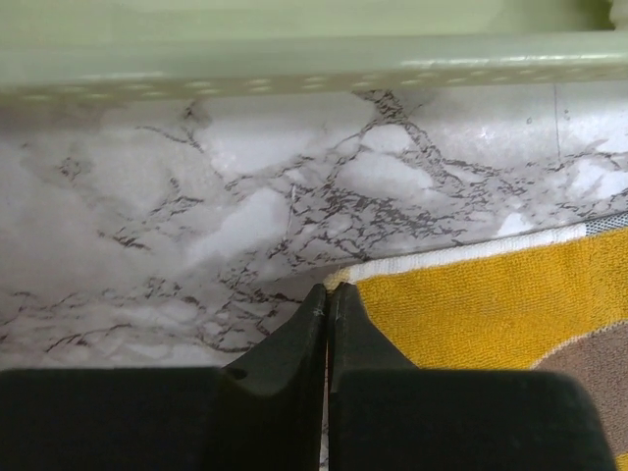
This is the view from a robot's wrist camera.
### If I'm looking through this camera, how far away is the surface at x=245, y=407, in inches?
approx. 1.6in

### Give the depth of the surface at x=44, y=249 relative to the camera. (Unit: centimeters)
approx. 15.0cm

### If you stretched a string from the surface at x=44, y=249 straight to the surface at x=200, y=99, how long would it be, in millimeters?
approx. 72mm

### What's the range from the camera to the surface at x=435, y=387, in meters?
approx. 0.032m

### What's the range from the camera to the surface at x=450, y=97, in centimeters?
approx. 15.0cm

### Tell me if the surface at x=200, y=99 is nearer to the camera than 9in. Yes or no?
yes

